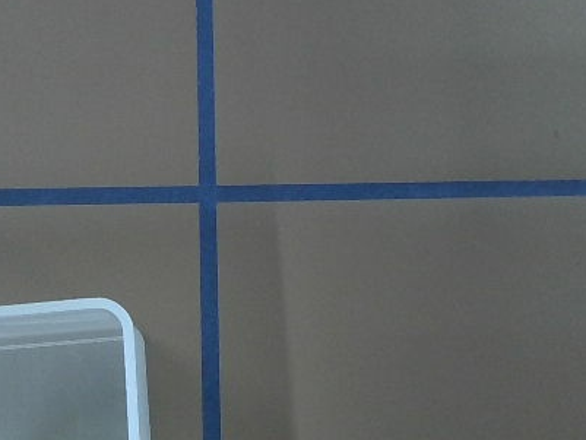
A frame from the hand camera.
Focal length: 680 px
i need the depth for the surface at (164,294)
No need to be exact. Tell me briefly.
In camera coordinates, the surface at (164,294) has a depth of 373mm.
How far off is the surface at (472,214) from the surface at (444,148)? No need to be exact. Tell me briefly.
Between the surface at (444,148) and the surface at (472,214), the distance is 41mm.
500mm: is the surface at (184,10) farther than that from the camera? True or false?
False.
